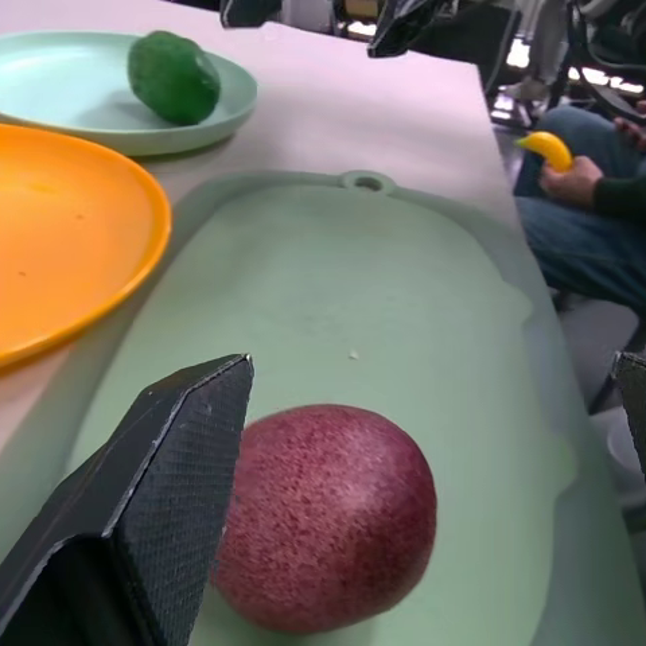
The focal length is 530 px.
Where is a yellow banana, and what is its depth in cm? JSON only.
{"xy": [545, 144], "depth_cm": 89.7}
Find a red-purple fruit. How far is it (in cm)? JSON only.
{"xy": [327, 541], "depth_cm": 12.1}
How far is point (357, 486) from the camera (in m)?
0.13
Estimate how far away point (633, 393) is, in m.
0.10
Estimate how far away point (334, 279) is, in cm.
26.9
